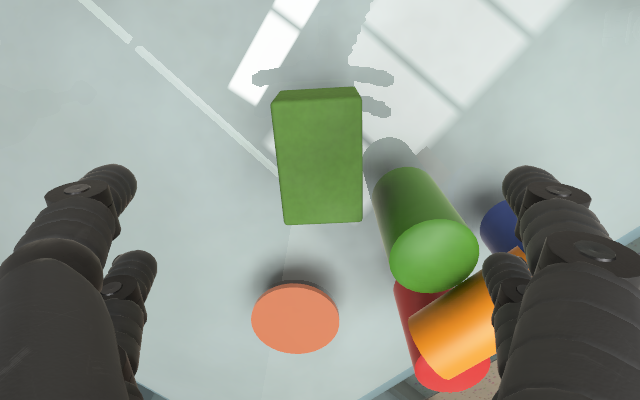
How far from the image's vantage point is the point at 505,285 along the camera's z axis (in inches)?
4.74

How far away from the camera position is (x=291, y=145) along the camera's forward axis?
23.0 centimetres

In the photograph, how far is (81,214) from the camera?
0.089 meters

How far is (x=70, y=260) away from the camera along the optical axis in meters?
0.074

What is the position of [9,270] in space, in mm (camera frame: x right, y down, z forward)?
(-61, 14, 69)

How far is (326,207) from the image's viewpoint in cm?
24.9

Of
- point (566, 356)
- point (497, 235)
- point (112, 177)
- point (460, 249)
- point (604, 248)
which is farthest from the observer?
point (497, 235)

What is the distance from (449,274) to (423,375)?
0.306 feet

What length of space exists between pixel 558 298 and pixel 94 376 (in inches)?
2.93

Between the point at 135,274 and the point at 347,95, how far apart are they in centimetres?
15.8

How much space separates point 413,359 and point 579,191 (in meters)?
0.206

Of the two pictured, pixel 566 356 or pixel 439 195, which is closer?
pixel 566 356

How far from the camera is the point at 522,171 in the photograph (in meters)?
0.119

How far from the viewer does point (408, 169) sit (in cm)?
28.3

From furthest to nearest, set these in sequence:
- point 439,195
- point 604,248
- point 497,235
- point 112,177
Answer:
point 497,235 → point 439,195 → point 112,177 → point 604,248

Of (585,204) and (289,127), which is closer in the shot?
(585,204)

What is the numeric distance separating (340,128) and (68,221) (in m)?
0.167

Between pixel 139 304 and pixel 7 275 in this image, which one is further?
pixel 139 304

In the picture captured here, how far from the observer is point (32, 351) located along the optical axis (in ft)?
0.160

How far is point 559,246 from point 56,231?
0.366 ft

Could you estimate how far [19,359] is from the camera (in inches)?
1.87

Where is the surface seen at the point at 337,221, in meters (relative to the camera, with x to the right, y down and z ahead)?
(0.013, 0.016, 0.254)

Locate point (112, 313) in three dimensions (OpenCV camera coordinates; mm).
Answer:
(-64, 35, 108)
